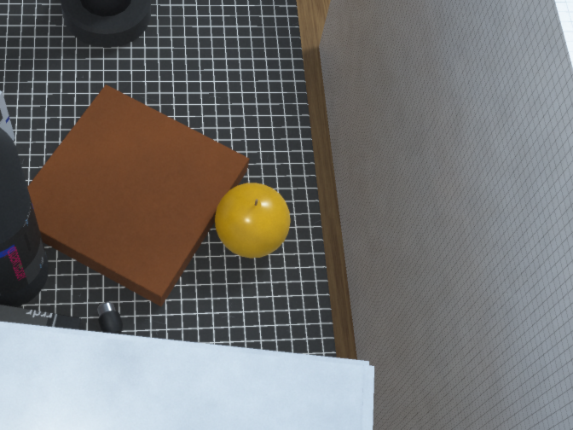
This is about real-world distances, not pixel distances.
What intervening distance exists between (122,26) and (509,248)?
517 mm

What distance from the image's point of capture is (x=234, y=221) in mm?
951

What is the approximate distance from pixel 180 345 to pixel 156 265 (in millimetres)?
291

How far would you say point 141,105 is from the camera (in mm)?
1043

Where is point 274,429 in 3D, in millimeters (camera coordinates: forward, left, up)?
(658, 9, -154)

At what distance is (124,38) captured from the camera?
1.10m

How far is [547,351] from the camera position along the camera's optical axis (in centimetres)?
84.1

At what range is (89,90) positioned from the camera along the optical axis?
1078 mm

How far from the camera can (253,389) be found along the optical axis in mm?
669

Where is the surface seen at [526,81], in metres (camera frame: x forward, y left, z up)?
(0.874, -0.229, 0.127)

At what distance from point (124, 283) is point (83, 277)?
0.05 metres

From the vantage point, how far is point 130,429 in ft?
2.12

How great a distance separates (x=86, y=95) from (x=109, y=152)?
10.4 centimetres

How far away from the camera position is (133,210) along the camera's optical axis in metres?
0.98

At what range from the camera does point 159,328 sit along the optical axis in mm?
960

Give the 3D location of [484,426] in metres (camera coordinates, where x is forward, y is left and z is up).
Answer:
(1.006, -0.217, -0.231)
